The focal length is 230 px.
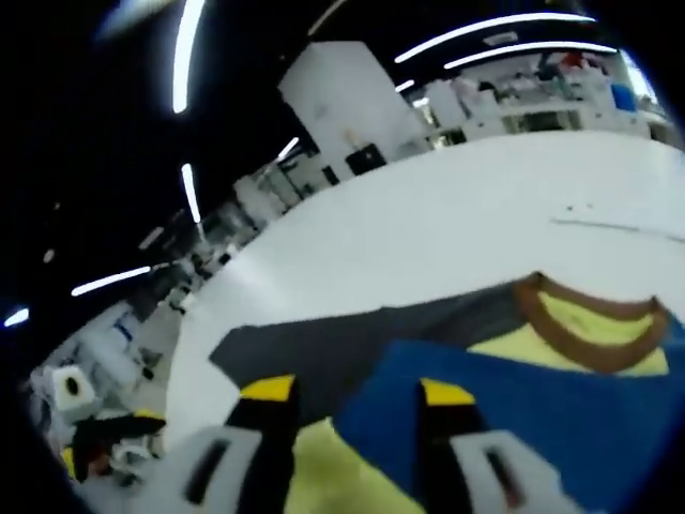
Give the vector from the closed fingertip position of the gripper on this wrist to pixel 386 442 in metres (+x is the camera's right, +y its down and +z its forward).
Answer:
(0.010, 0.048, -0.017)

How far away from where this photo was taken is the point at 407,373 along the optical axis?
0.150 m

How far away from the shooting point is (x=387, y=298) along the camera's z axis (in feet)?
0.805

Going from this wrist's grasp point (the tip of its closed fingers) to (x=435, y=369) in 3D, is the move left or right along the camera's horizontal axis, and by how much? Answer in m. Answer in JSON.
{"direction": "right", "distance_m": 0.046}

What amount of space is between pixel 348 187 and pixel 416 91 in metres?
4.981

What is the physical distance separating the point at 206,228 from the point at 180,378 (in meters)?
5.652

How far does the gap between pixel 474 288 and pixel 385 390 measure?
121 mm

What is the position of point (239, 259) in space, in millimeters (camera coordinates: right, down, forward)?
(-636, -92, 1136)

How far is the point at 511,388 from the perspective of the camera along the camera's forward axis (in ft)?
0.324

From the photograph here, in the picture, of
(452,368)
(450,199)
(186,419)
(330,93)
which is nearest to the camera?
(452,368)

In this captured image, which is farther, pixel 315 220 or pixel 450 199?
pixel 315 220

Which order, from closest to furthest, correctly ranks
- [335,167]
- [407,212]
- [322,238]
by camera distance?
[407,212]
[322,238]
[335,167]

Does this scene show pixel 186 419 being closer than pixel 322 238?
Yes

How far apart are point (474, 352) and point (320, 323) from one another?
7.20 inches

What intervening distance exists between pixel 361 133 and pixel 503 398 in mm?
2844

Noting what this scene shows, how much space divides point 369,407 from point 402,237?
0.860 ft

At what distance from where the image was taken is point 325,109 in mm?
2298

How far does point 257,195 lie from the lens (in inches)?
200.87

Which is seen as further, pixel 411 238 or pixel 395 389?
pixel 411 238

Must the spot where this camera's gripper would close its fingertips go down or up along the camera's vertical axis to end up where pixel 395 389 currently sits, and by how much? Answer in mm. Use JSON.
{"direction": "down", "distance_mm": 24}

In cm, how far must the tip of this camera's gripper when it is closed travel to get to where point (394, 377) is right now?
3.6

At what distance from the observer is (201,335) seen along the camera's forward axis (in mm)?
494

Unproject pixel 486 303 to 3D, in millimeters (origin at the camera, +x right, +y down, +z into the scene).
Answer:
(110, 23, 161)

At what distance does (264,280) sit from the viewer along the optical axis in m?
0.544

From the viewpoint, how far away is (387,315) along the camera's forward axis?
0.719ft

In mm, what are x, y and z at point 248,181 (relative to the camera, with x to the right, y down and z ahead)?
(-2658, -2413, 4910)

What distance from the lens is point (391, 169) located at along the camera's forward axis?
2.932 ft
